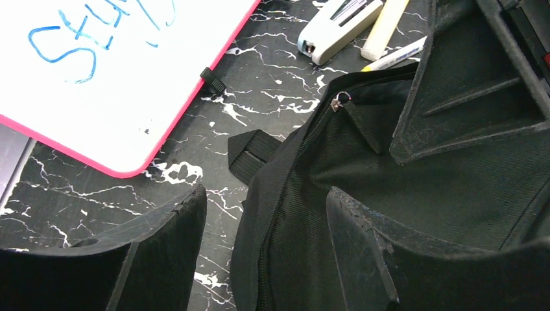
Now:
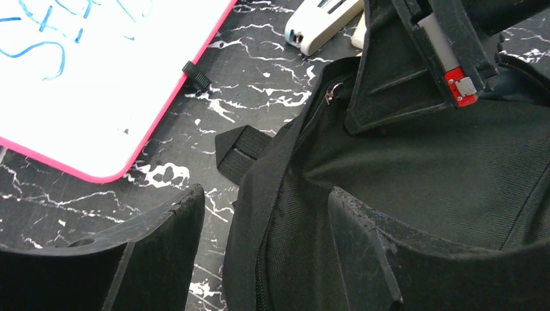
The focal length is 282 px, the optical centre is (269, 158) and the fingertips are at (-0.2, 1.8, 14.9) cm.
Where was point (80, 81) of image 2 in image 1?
[107, 85]
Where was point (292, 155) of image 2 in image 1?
[295, 161]
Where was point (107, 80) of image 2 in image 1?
[132, 83]
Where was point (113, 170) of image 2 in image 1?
[132, 166]
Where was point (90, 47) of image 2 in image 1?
[119, 53]
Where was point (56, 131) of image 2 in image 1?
[84, 128]
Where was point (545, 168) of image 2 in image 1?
[545, 181]
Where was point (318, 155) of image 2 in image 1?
[325, 159]
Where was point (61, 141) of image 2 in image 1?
[88, 138]
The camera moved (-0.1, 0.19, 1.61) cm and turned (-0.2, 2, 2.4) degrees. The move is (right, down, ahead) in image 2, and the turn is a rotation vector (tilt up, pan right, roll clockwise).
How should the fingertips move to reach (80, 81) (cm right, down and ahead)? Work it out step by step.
Same point in image 1: (107, 85)
Lens distortion: small, but the shift is too small to rely on once the turn is undone
Depth by eye ≈ 22.7 cm
Right of the camera ≈ -15.5 cm
Down from the camera ≈ -6.3 cm
Offset = (right, down, depth) − fingertips = (-15.5, -6.3, 22.7) − (-0.2, 1.8, 14.9) = (-15.3, -8.1, 7.8) cm
Would closing now pinch that exact spot? no
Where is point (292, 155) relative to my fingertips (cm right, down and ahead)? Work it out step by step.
Same point in image 1: (295, 161)
Lens distortion: small
Without the rotation = (295, 161) rotated by (0.2, -2, -2.4) degrees = (285, 159)
Shift in x = 285 − 292 = -7 px, too small to triangulate
Depth by eye ≈ 18.5 cm
Right of the camera = (x − centre x) × depth / focal length = (292 − 269) × 18.5 / 282 = 1.5 cm
Down from the camera = (y − centre y) × depth / focal length = (155 − 158) × 18.5 / 282 = -0.2 cm
Offset = (right, down, depth) − fingertips = (1.5, -0.2, 18.5) − (-0.2, 1.8, 14.9) = (1.7, -2.0, 3.6) cm
Would closing now pinch that exact spot? no
